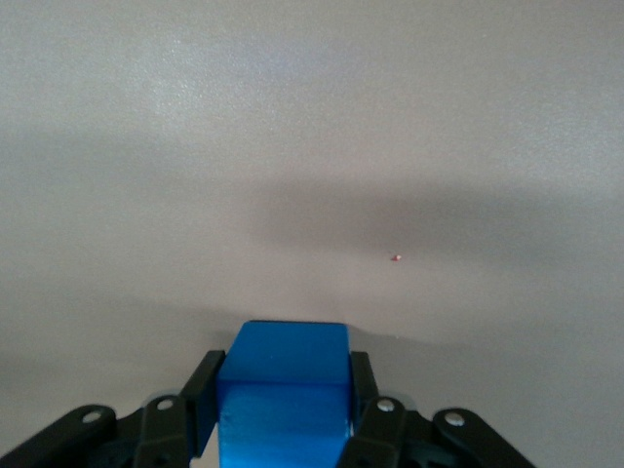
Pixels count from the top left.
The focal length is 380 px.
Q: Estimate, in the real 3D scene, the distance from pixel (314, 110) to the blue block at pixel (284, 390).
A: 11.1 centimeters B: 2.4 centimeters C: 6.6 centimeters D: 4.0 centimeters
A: A
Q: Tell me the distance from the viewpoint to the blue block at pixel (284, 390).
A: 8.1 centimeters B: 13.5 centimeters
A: B
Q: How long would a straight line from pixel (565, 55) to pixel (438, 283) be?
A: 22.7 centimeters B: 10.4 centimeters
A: B
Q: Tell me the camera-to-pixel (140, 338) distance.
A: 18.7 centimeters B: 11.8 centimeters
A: A
